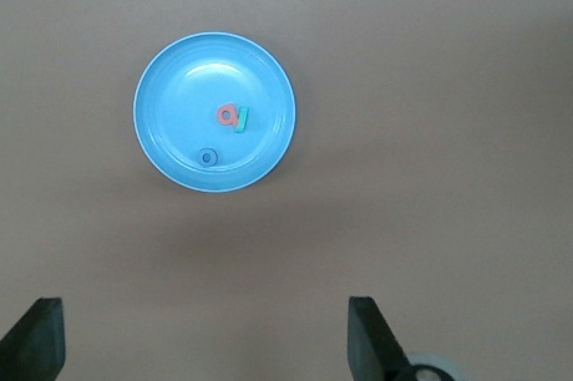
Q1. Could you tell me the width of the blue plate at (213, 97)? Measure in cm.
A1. About 19.7cm.

